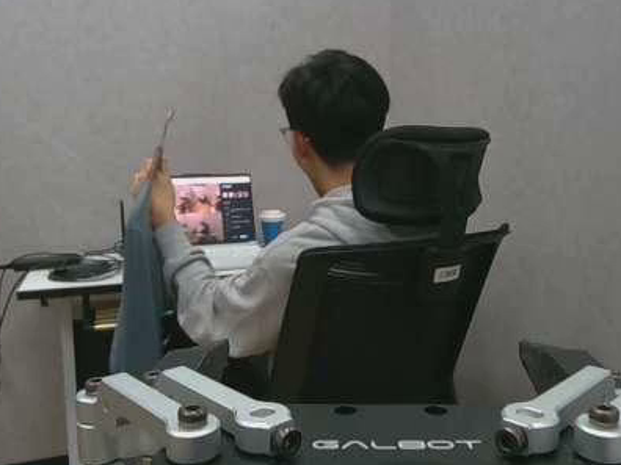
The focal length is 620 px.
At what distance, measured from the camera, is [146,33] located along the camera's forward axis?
206.9 cm

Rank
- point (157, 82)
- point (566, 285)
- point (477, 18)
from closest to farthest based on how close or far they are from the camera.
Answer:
point (566, 285) → point (477, 18) → point (157, 82)

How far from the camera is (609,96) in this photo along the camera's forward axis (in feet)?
4.30

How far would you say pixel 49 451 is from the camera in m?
2.13

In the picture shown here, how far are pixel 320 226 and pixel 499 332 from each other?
94.1cm

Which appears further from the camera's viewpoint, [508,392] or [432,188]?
[508,392]

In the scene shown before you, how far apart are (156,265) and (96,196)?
38.51 inches

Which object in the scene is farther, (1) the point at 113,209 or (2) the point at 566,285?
(1) the point at 113,209

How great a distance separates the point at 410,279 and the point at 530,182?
700mm

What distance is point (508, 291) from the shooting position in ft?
5.58

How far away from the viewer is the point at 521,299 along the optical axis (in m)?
1.65

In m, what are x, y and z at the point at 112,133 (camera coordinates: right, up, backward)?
(-0.656, 0.331, -2.077)

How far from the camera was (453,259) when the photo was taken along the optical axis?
100.3 cm

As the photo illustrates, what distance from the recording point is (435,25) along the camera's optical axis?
6.572 ft

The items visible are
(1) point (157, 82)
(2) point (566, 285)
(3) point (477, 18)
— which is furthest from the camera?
(1) point (157, 82)

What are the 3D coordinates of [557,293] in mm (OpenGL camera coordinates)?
(622, -154, -1515)

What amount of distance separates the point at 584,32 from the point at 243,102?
1.20 m

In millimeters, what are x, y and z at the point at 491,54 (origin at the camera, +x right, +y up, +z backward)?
(519, 511, -1711)

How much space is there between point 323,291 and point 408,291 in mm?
173

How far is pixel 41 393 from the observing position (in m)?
2.10

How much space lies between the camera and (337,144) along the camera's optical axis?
3.577 ft

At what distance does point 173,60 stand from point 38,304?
92.0cm

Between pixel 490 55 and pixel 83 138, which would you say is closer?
pixel 490 55
